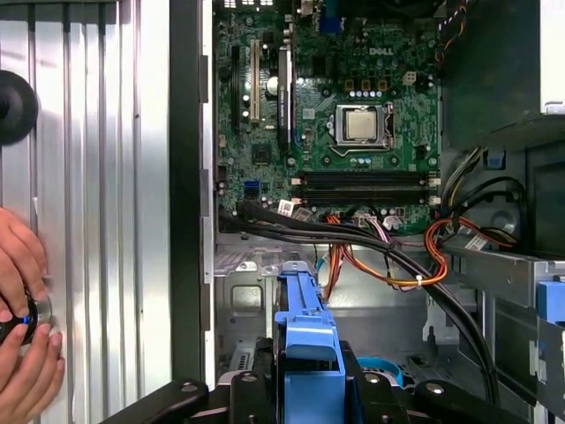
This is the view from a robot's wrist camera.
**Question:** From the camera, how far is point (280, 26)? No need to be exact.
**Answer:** Estimated at 38 cm.

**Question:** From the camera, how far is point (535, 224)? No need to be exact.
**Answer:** Estimated at 38 cm.

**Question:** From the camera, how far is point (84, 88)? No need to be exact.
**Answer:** Estimated at 40 cm.

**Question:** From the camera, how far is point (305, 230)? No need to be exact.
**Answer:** Estimated at 31 cm.

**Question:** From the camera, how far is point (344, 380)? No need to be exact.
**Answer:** Estimated at 12 cm.

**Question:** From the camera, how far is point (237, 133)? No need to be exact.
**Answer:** Estimated at 38 cm.

